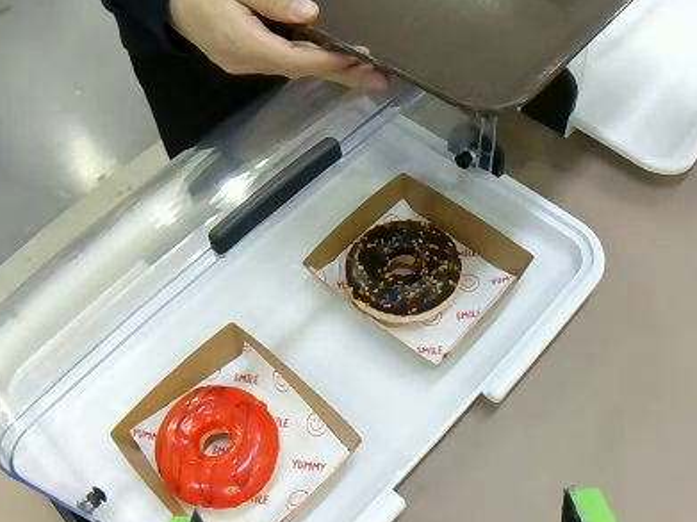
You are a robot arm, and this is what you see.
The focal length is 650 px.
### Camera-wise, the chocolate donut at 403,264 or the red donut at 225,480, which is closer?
That would be the red donut.

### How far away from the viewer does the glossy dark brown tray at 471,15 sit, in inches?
15.6 inches.

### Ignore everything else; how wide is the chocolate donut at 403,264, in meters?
Something like 0.090 meters.

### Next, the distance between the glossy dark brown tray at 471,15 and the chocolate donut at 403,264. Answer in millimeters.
Straight line: 203 millimeters.

